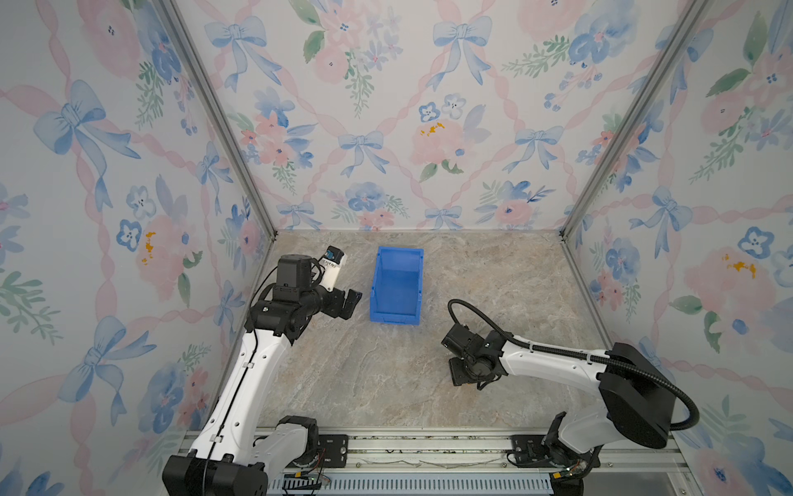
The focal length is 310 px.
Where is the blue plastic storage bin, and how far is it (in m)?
(402, 269), 1.108 m
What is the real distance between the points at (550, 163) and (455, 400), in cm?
81.1
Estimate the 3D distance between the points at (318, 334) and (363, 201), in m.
0.505
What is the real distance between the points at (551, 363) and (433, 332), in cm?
46.2
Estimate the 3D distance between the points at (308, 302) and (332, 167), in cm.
59.9
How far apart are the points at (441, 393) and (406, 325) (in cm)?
22.3
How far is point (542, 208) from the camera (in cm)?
116.8
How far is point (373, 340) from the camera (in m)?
0.944
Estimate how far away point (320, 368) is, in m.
0.891
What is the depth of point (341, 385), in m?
0.861
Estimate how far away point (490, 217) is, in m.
1.214
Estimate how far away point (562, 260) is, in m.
1.144
